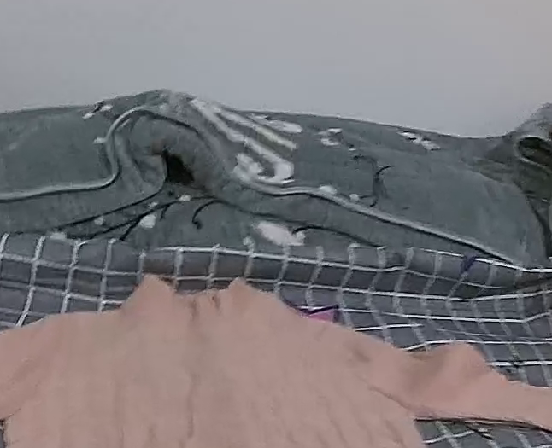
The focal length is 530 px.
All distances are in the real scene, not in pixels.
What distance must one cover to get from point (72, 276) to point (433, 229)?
18.75 inches

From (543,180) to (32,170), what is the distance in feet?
2.512

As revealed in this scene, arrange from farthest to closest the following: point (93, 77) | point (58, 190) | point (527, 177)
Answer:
point (93, 77), point (527, 177), point (58, 190)

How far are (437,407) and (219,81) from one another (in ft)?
2.346

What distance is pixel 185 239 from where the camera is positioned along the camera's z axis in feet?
2.031

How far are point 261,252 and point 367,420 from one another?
0.252 metres

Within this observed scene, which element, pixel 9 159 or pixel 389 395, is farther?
pixel 9 159

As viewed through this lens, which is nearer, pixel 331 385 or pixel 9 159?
pixel 331 385

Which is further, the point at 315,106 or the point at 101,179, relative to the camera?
the point at 315,106

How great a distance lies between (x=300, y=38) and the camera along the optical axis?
97.4cm

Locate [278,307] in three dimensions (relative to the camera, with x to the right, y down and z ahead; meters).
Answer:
(0.004, 0.095, 0.597)

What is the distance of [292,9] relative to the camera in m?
0.954

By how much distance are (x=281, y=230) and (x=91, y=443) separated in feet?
1.244

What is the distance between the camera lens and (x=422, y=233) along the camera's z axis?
0.702m

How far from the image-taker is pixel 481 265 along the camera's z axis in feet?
2.261

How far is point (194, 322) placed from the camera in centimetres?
55.4

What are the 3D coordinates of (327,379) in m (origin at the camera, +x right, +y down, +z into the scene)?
(0.055, 0.151, 0.506)

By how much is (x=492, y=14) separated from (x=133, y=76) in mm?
772

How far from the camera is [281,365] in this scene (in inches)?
20.14

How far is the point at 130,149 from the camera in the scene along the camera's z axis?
0.633m

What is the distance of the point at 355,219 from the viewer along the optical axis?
0.694m

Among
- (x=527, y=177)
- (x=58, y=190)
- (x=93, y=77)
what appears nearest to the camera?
(x=58, y=190)

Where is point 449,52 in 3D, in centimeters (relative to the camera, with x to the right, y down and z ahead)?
(37.4, -36.3, 102.4)
